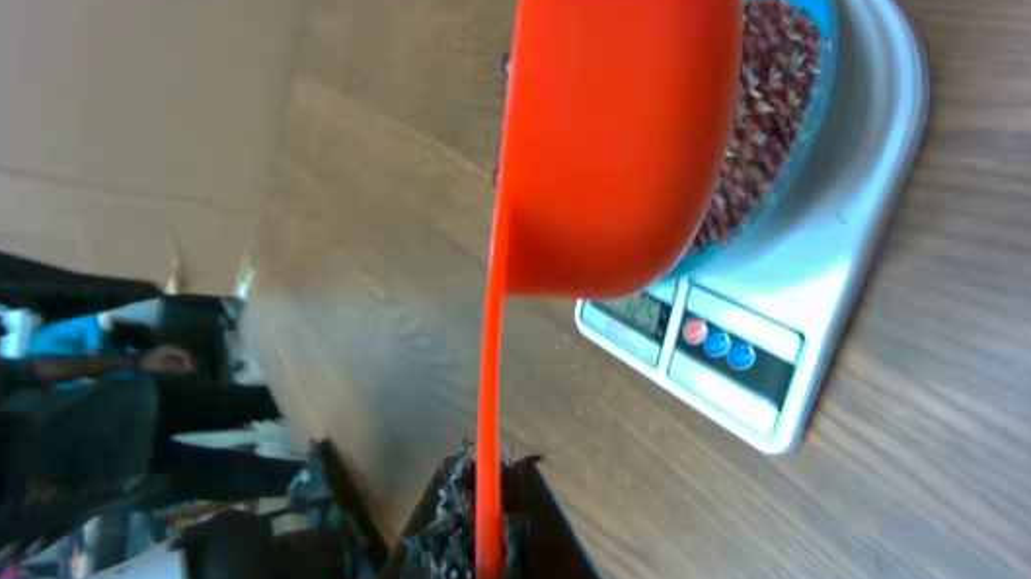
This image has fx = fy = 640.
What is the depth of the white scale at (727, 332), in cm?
29.3
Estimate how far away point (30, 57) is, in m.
0.770
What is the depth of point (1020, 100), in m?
0.243
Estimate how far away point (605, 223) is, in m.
0.098
